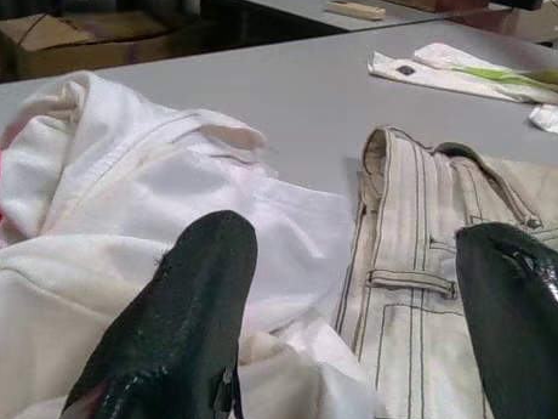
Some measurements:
From the viewpoint of this photo, pixel (290, 337) is 202 millimetres away.
From the viewpoint of this photo, pixel (380, 166) is 390 millimetres away.
From the viewpoint of this photo, pixel (497, 299) is 78 millimetres away.
From the viewpoint of this photo, pixel (226, 173) is 203 millimetres away.
From the viewpoint of this photo, pixel (512, 190) is 336 millimetres away.
From the viewpoint of this photo, pixel (419, 414) is 207 millimetres away.
Pixel (411, 165) is at a depth of 378 millimetres.
The distance from pixel (497, 299) to pixel (419, 414) is 150 millimetres.
